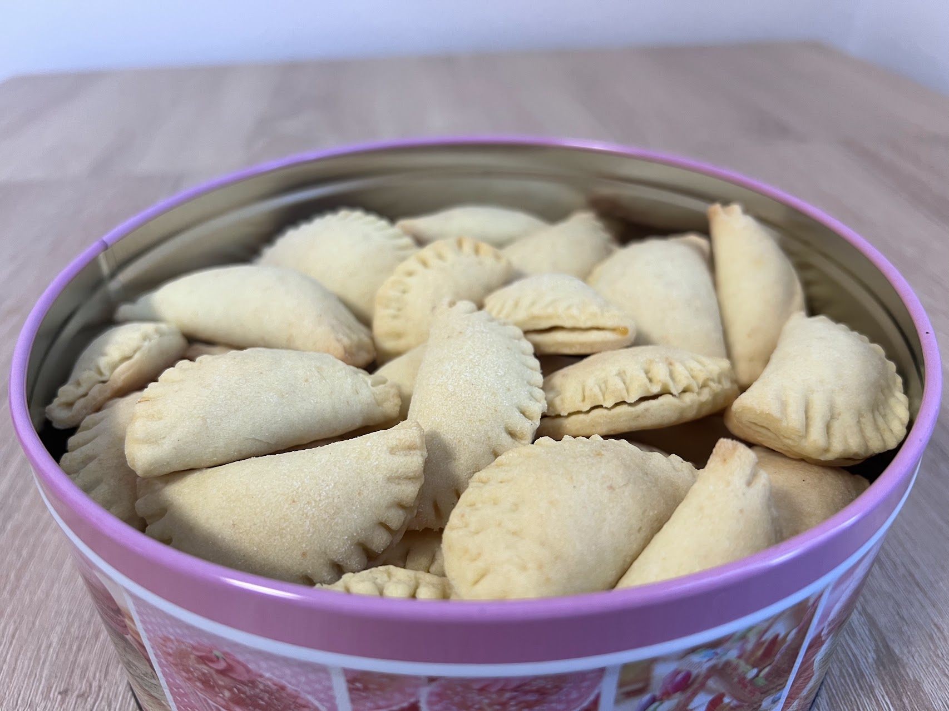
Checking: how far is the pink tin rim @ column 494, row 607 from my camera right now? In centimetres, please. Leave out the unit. 20.8
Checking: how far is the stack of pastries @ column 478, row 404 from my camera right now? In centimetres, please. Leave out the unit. 27.7
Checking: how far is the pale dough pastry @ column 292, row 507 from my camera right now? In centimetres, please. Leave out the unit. 25.6
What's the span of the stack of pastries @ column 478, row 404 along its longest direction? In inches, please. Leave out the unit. 8.1
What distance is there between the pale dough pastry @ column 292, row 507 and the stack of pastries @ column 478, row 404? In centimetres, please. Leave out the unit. 5.0
